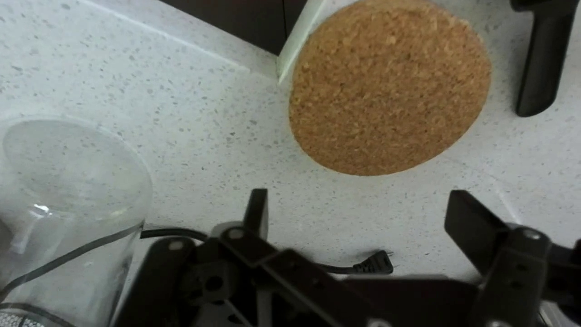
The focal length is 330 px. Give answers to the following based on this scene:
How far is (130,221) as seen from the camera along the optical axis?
296mm

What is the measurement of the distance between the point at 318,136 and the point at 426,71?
0.068 m

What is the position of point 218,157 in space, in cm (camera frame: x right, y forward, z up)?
(-5.7, 25.4, 0.6)

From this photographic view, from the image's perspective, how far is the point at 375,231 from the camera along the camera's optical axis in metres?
0.333

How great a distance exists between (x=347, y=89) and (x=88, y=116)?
0.172m

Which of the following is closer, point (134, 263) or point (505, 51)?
point (505, 51)

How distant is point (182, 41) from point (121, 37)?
0.109 feet

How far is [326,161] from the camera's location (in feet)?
0.719

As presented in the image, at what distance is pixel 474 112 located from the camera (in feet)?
0.636

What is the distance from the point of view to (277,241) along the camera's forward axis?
341 millimetres

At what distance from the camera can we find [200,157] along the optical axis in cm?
25.3

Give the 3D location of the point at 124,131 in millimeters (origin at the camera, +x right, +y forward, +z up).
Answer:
(-118, 233, 23)

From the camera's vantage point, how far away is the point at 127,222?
0.296m

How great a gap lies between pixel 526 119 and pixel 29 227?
1.371 ft

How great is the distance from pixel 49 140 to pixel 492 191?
355 mm

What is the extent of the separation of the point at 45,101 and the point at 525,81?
301 mm

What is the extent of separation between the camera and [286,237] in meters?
0.336

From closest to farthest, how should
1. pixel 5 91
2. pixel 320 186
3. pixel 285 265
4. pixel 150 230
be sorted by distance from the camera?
pixel 285 265, pixel 5 91, pixel 320 186, pixel 150 230

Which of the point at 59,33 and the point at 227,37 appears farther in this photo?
the point at 227,37

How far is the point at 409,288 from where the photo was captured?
3.61 inches

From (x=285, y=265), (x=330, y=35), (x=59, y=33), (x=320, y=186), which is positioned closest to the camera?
(x=285, y=265)

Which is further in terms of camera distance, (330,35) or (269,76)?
(269,76)

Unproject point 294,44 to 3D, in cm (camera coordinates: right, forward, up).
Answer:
(0.1, 20.3, 7.3)
